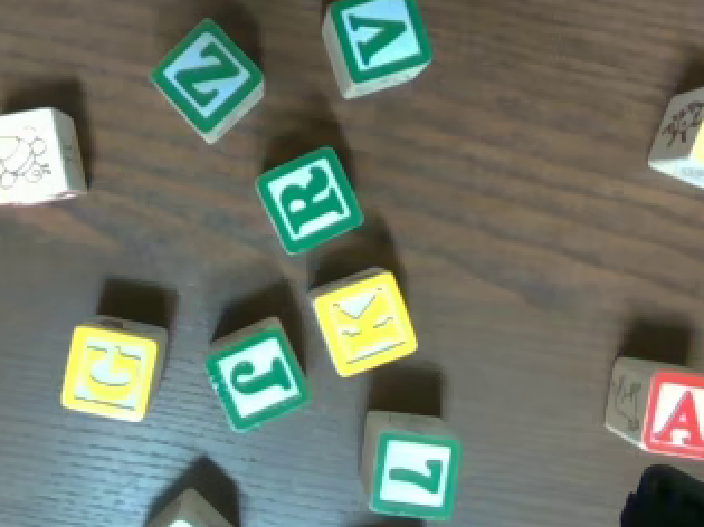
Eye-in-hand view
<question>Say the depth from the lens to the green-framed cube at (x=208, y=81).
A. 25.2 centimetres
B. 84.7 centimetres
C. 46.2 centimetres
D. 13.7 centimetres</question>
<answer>A</answer>
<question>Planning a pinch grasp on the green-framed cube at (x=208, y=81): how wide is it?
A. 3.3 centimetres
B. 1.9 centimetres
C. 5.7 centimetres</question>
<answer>A</answer>
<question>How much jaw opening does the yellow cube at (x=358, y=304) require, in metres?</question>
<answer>0.030 metres</answer>
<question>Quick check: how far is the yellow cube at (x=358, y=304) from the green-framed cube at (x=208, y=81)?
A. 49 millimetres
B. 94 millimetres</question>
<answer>B</answer>
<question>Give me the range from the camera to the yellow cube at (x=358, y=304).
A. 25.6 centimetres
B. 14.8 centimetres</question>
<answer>A</answer>
